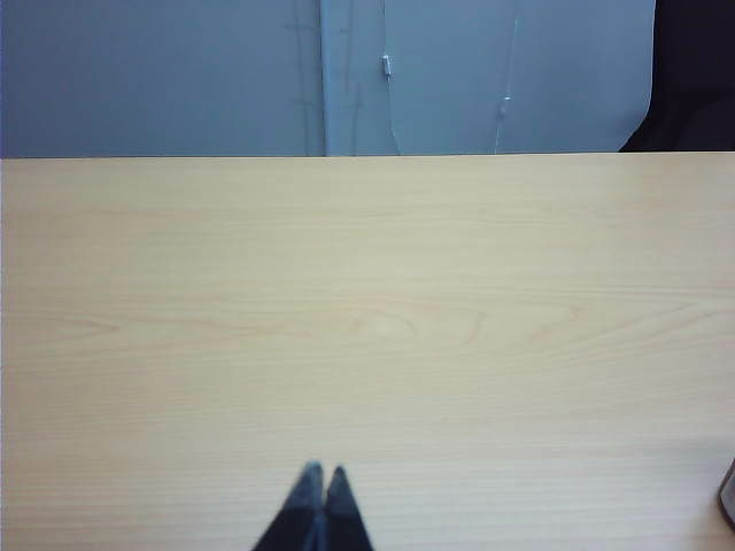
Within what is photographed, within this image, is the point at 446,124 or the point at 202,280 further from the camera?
the point at 446,124

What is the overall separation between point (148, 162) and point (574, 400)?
61.0cm

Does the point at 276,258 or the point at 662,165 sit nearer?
the point at 276,258

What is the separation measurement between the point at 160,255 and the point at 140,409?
0.197 meters

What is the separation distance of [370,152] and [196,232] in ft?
5.012

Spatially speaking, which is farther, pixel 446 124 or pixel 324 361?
pixel 446 124

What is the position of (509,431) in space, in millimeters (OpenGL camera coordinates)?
(75, -88, -297)

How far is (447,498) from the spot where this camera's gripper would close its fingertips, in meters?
0.186

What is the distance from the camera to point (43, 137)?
1830mm

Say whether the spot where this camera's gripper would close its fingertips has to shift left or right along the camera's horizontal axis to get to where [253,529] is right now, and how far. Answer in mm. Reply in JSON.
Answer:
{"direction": "left", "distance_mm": 49}

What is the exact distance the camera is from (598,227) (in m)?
0.525

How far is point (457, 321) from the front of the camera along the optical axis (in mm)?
387

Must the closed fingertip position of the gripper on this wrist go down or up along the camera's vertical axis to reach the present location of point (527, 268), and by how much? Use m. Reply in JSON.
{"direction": "up", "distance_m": 0.046}

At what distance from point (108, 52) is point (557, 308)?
5.992ft

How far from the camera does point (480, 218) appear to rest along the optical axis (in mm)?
543

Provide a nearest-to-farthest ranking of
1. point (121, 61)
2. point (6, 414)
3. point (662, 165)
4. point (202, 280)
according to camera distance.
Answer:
1. point (6, 414)
2. point (202, 280)
3. point (662, 165)
4. point (121, 61)

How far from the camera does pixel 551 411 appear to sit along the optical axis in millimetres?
310

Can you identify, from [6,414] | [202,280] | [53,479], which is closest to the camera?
[53,479]

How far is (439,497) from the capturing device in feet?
0.854

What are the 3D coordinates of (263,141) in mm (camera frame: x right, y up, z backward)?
(-418, 498, -1920)

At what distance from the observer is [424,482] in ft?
0.878

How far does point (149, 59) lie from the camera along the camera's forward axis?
174.0 centimetres

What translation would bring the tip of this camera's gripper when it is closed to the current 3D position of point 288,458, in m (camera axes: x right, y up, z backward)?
(-0.038, -0.060, -0.186)

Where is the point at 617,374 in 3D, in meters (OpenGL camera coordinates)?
(0.155, -0.063, -0.338)

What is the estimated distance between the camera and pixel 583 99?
191.4 cm

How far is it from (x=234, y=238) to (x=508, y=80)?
5.367 feet

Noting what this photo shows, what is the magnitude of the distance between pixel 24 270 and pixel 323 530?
471 mm
